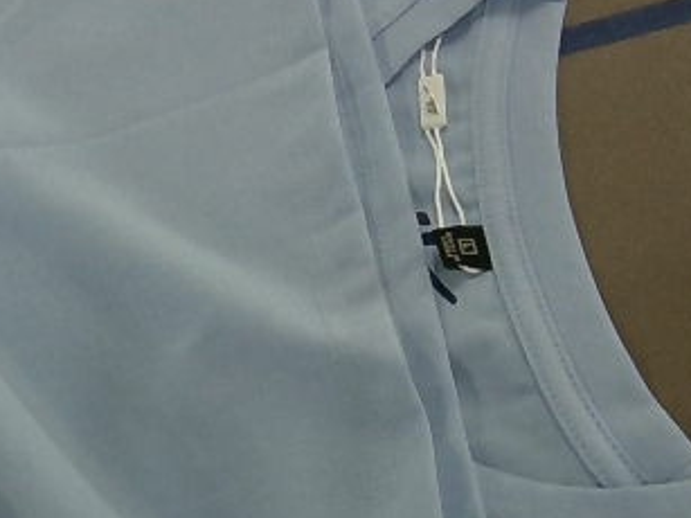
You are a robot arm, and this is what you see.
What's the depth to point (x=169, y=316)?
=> Depth: 32.3 cm.
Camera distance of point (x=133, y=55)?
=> I'd say 37.6 cm.
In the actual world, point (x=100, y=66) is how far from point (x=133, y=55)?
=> roughly 1.3 cm
